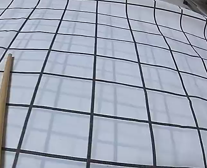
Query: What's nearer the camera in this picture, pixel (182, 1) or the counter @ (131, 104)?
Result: the counter @ (131, 104)
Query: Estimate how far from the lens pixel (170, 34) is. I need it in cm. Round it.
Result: 29 centimeters
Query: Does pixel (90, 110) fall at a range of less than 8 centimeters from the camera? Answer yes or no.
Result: no
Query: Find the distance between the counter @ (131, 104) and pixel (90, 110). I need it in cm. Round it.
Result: 4 centimeters
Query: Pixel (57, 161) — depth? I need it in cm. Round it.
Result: 12 centimeters
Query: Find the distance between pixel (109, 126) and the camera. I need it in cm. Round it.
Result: 15 centimeters
